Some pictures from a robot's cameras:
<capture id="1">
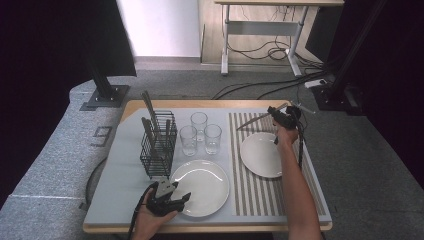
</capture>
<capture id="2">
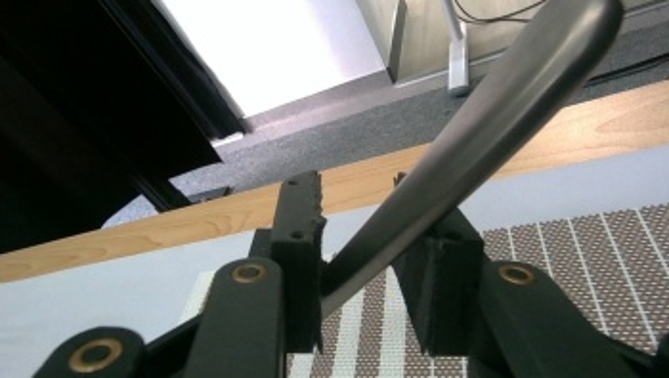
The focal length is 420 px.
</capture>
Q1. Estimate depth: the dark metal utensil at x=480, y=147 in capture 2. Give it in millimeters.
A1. roughly 62 millimetres

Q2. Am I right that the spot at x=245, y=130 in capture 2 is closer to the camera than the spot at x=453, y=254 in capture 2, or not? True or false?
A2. false

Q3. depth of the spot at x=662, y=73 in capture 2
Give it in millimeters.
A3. roughly 1092 millimetres

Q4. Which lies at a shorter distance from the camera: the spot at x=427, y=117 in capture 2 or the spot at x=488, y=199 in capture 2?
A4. the spot at x=488, y=199 in capture 2

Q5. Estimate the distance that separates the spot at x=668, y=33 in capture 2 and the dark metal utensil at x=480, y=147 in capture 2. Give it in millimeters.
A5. roughly 1516 millimetres

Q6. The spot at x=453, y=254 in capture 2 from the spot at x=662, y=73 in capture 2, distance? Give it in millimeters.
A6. roughly 1347 millimetres

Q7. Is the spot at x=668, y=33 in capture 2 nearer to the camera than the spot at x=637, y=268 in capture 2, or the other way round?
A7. the spot at x=637, y=268 in capture 2

